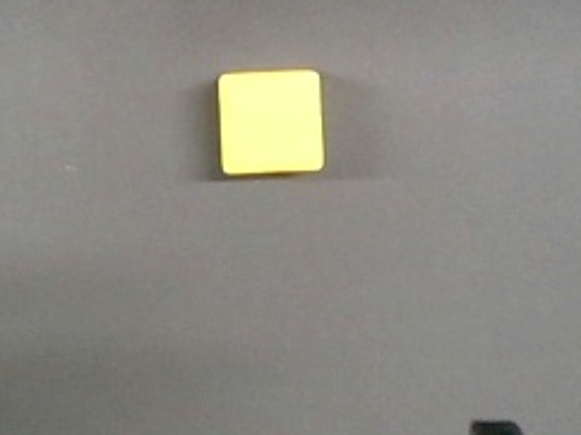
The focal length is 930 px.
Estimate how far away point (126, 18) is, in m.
0.51
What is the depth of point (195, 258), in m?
0.52
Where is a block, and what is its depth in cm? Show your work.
Location: (270, 126)
Edge pixels: (268, 69), (273, 173)
Size in the image = sqrt((273 - 268)^2 + (173 - 69)^2) = 104 px
Physical size: about 5.1 cm
Depth = focal length * physical size / size in the image = 930 * 5.1 / 104 = 45.6 cm
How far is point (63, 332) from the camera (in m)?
0.53
